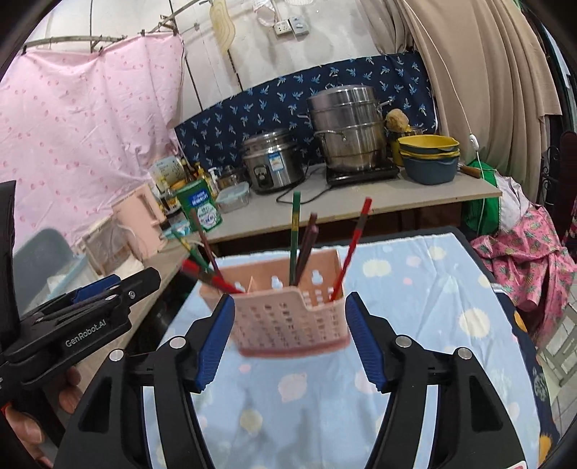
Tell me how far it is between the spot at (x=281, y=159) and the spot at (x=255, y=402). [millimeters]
about 847 mm
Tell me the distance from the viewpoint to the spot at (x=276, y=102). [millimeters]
about 970 mm
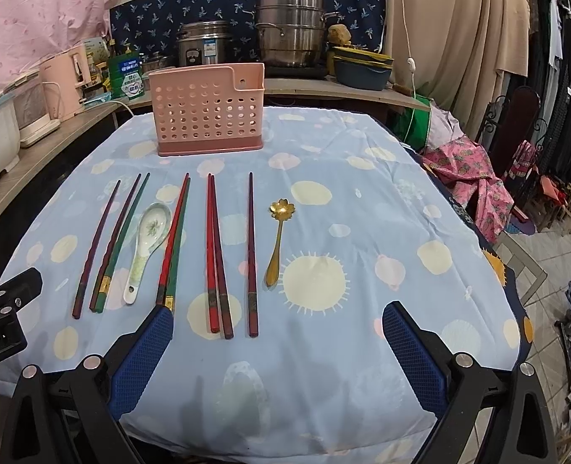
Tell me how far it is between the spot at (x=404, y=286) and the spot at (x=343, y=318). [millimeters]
about 75 mm
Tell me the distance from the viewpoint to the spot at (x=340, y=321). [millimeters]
about 207 mm
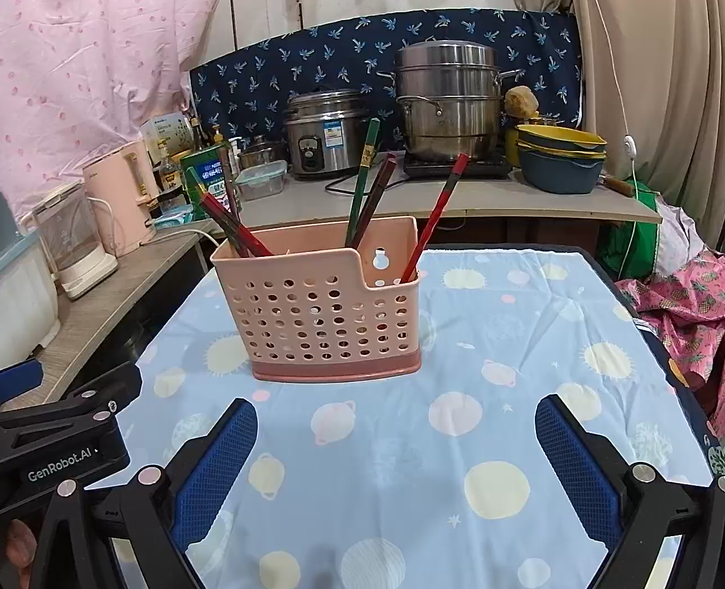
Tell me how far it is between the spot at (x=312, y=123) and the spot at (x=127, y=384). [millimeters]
about 901 mm
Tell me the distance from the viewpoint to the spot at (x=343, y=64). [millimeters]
about 996 mm
